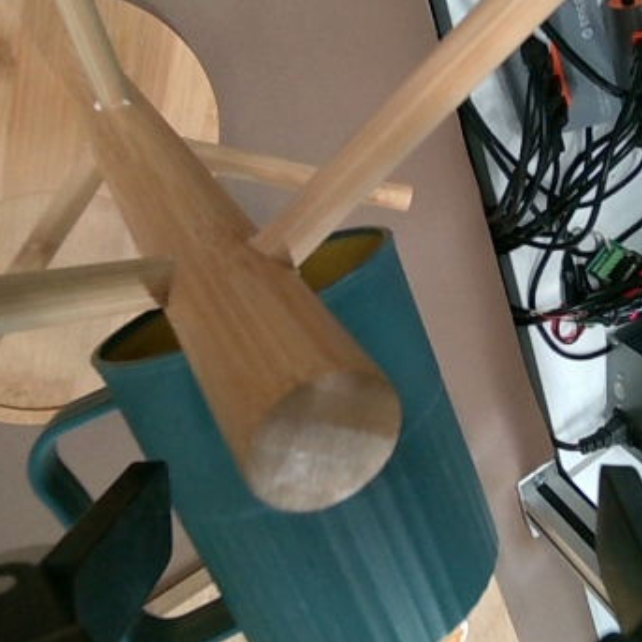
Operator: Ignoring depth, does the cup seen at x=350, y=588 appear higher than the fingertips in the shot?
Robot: no
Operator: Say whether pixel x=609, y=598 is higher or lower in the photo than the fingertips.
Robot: lower
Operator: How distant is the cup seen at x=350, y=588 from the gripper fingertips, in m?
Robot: 0.020 m
